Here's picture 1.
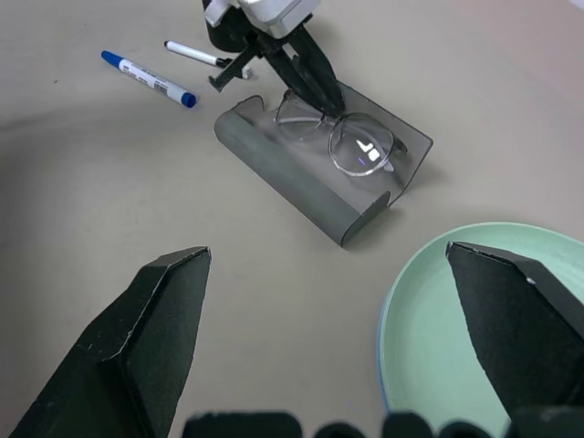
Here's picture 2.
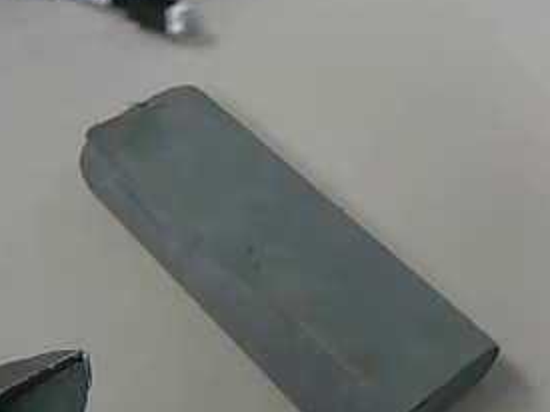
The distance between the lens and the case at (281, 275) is 23.3 centimeters.
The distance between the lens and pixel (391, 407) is 20.2 centimeters.
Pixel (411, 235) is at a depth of 27.9 centimeters.
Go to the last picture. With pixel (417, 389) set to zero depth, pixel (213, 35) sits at 13.9 centimeters.
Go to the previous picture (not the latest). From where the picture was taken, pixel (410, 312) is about 21.4 centimeters away.
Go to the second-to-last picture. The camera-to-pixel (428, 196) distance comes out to 27.5 centimeters.
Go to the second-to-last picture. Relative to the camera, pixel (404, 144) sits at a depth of 27.4 centimeters.
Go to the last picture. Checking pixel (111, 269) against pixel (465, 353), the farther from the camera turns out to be pixel (111, 269).
